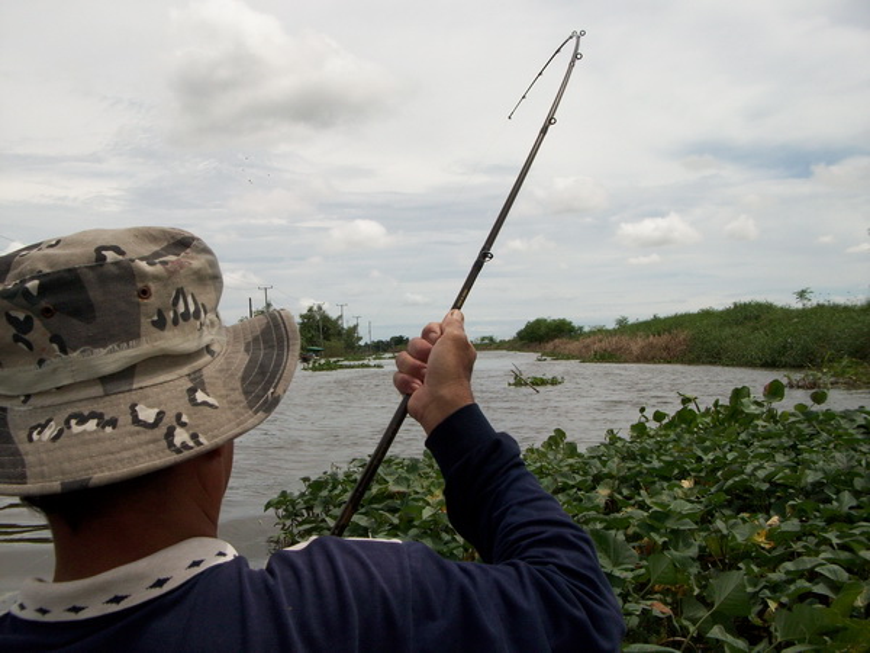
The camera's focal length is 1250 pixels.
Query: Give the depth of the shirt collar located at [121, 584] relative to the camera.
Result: about 0.864 metres
